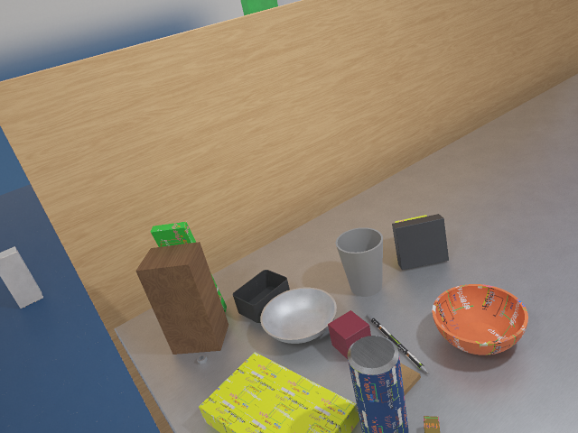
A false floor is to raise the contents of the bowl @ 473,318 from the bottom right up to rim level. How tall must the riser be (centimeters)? 4.5
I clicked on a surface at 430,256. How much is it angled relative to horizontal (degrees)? 79
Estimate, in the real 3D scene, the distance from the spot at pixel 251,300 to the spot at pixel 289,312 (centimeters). 8.9
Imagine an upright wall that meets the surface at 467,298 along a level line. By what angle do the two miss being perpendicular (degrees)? 66
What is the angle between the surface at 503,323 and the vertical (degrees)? 45
